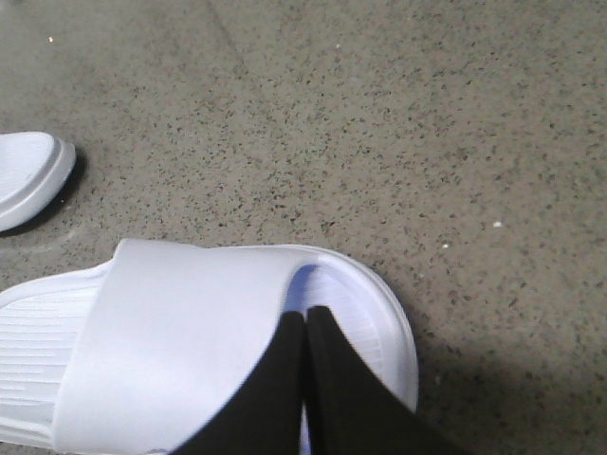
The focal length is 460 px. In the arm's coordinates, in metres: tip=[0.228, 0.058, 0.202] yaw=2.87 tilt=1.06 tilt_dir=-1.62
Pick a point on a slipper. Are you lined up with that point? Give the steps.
Slipper: at (36, 160)
Where the gripper would land if lowered vertically: (389, 423)
Offset right in the image ≈ -0.211 m
Offset up in the image ≈ 0.184 m
Image right, in the arm's axes = (cos(yaw), sin(yaw)) = (cos(2.87), sin(2.87)) = (-0.963, 0.268)
Image up, in the arm's axes = (-sin(yaw), cos(yaw)) = (-0.268, -0.963)
Move = offset right × image right + offset up × image up = -0.211 × (-0.963, 0.268) + 0.184 × (-0.268, -0.963) = (0.154, -0.234) m
Goal = tip + move = (0.228, 0.058) + (0.154, -0.234) = (0.382, -0.176) m
Distance to move = √(0.154² + (-0.234)²) = 0.280 m
Lined up (within 0.02 m)? 0.280 ≥ 0.02, so no
